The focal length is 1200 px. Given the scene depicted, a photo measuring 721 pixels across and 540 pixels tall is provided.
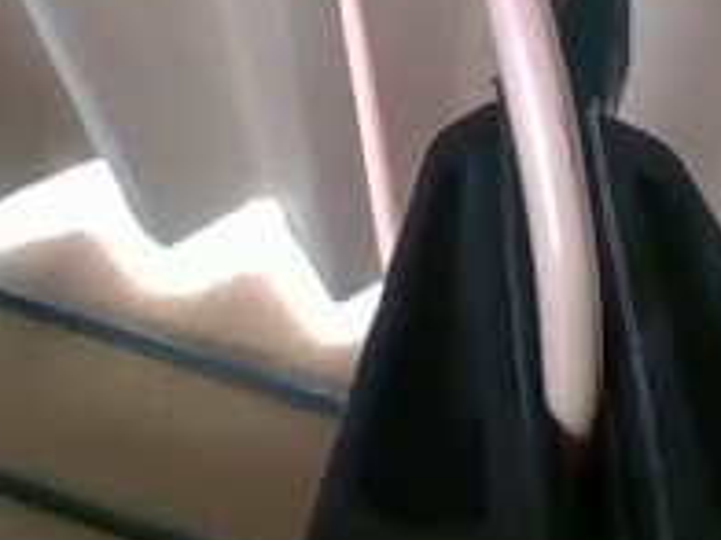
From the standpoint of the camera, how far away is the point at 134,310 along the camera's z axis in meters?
1.105

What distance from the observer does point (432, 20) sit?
76.7 centimetres

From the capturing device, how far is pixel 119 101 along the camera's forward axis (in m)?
0.930

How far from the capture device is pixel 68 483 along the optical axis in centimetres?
105.7

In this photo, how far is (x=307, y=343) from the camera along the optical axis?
42.82 inches

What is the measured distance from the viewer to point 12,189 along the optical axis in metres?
1.131

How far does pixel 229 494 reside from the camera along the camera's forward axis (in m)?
1.046
